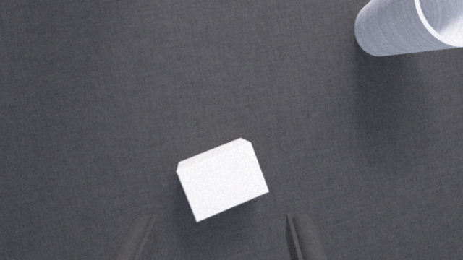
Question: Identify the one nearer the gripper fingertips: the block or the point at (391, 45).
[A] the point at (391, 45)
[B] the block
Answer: [B] the block

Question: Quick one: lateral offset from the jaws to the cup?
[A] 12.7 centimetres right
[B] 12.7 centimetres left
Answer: [A] 12.7 centimetres right

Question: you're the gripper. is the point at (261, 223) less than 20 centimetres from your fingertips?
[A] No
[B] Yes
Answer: [B] Yes

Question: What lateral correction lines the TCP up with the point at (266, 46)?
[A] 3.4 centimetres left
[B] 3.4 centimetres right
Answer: [B] 3.4 centimetres right

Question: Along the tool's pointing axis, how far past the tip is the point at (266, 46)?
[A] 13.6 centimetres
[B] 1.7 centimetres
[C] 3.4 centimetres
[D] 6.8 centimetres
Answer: [A] 13.6 centimetres

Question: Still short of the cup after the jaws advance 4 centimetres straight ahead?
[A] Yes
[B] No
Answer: [A] Yes

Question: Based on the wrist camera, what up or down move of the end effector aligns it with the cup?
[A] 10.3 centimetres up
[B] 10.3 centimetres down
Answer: [A] 10.3 centimetres up

